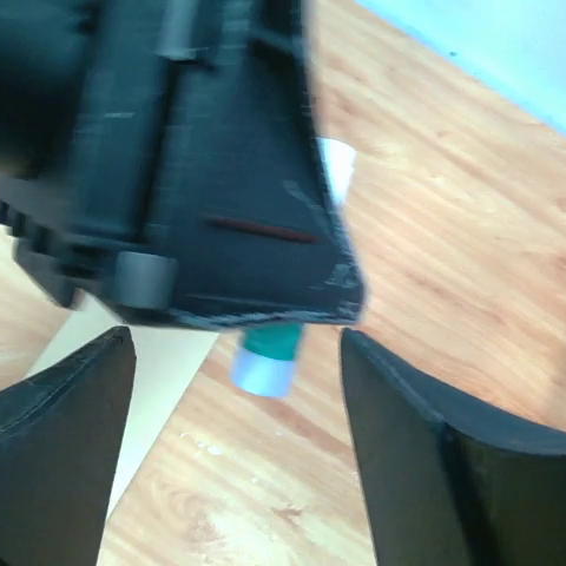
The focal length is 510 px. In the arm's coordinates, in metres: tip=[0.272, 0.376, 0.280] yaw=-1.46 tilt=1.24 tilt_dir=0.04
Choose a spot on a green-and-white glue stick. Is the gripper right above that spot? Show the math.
Green-and-white glue stick: at (264, 370)
Where the gripper would land: (220, 341)
Error right in the picture ≈ 0.014 m
Error up in the picture ≈ -0.008 m
Picture right, in the arm's axes = (cos(yaw), sin(yaw)) = (cos(-1.46), sin(-1.46)) = (0.111, -0.994)
Picture up, in the arm's axes = (-sin(yaw), cos(yaw)) = (0.994, 0.111)
Move = error right × picture right + error up × picture up = 0.014 × (0.111, -0.994) + (-0.008) × (0.994, 0.111) = (-0.006, -0.015) m
New position = tip + move = (0.272, 0.376) + (-0.006, -0.015) = (0.266, 0.361) m
Distance to move = √((-0.006)² + (-0.015)²) = 0.016 m
Lined up (within 0.02 m)? 0.016 < 0.02, so yes
